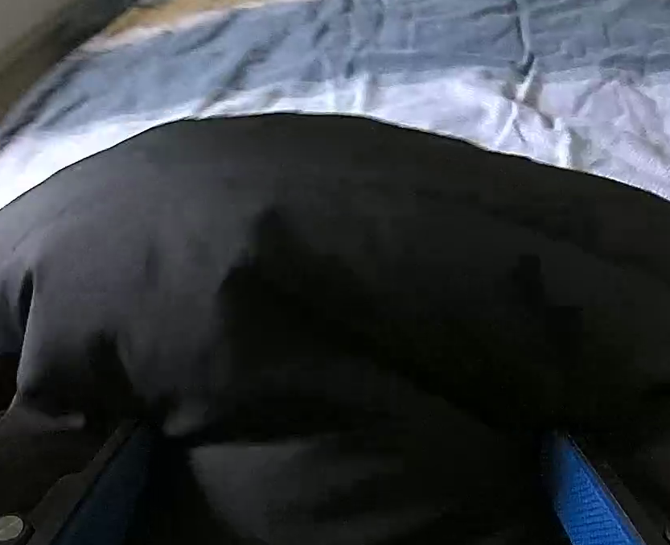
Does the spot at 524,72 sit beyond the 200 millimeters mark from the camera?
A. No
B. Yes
B.
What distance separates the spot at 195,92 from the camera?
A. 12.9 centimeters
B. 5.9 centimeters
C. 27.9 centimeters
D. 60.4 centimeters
D.
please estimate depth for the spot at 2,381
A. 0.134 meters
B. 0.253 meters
A.
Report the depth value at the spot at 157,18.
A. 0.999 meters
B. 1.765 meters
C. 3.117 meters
A.
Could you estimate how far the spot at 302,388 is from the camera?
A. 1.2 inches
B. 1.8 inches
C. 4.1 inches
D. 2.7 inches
C.
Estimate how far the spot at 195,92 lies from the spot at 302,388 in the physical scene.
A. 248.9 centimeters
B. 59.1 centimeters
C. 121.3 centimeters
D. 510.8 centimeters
B.
